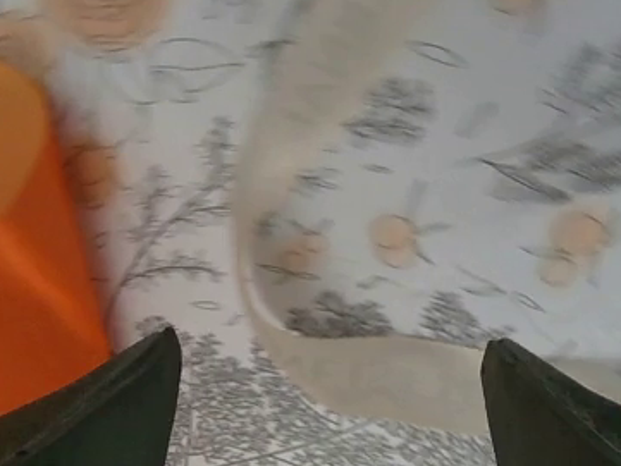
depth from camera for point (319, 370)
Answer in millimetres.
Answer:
203mm.
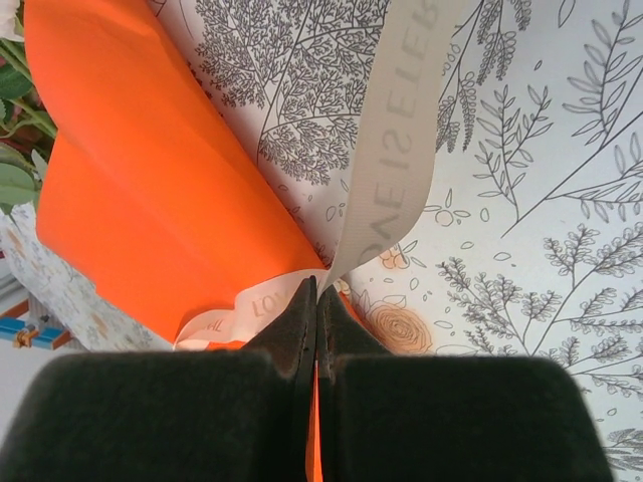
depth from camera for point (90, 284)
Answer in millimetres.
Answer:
540mm.
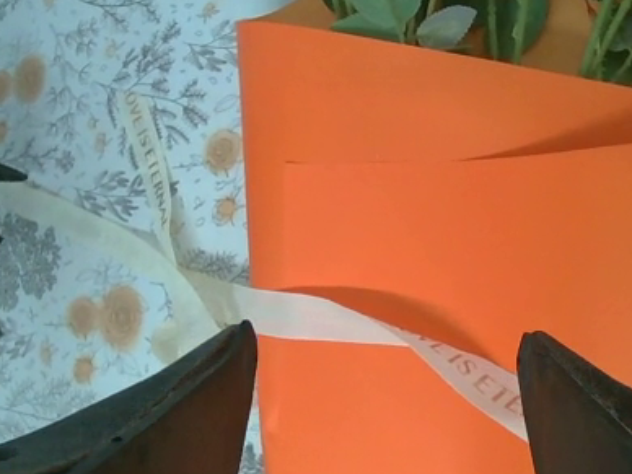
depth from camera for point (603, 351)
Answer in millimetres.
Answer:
245mm.
